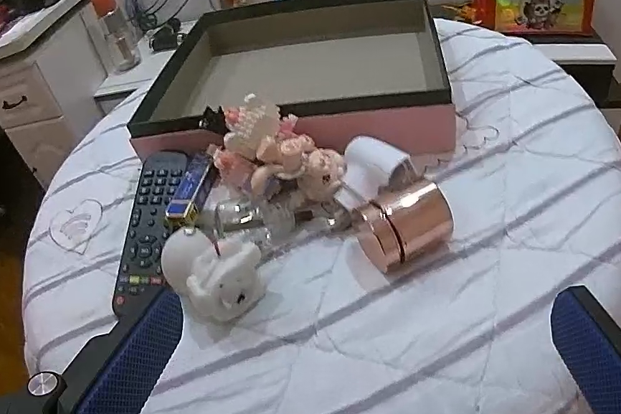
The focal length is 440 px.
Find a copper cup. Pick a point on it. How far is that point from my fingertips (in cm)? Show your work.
Where the fingertips would meet: at (367, 286), depth ≈ 12.9 cm
Copper cup: at (401, 224), depth ≈ 26.4 cm
Forward = object depth − fingertip depth = 26.4 − 12.9 = 13.5 cm
Right of the fingertips ≈ 2.2 cm
Down from the fingertips ≈ 0.0 cm
Distance = √(forward² + right² + down²) = √(13.5² + 2.2² + 0.0²) = 13.7 cm
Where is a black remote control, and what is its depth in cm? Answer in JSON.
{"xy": [139, 276], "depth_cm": 28.5}
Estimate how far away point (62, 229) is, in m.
0.343
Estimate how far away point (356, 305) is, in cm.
26.6
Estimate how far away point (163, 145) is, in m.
0.363
